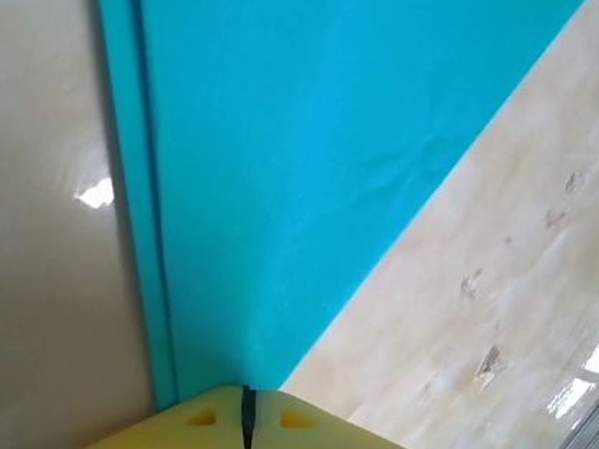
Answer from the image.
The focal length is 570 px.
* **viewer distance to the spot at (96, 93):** 0.060 m.
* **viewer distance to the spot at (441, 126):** 0.107 m.
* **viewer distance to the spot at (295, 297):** 0.095 m.
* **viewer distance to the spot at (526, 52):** 0.118 m.
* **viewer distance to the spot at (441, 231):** 0.121 m.
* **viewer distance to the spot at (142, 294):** 0.074 m.
